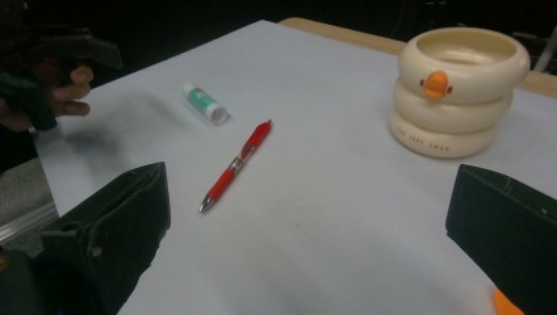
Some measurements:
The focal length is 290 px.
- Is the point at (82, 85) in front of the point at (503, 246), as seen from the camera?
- No
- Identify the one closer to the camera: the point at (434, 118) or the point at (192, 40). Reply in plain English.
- Comparing how far the point at (434, 118) and the point at (192, 40) are from the camera, the nearer is the point at (434, 118).
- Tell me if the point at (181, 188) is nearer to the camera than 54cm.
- Yes
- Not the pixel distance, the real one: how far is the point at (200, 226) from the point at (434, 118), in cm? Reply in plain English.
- The actual distance between the point at (200, 226) and the point at (434, 118) is close to 23.5cm.
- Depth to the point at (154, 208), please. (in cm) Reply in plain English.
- The estimated depth of the point at (154, 208) from the camera is 7.6cm.
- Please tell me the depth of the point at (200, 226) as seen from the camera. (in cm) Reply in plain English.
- The distance from the camera to the point at (200, 226) is 26.4cm.
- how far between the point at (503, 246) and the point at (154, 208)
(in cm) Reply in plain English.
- In the real scene, the point at (503, 246) and the point at (154, 208) are separated by 8.9cm, point to point.
